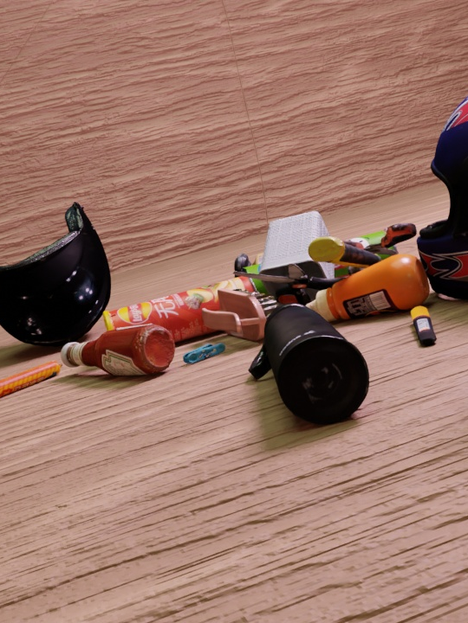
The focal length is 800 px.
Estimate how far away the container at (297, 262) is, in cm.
115.3
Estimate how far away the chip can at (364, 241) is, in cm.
124.4
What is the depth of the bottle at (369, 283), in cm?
95.8
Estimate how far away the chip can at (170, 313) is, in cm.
112.1
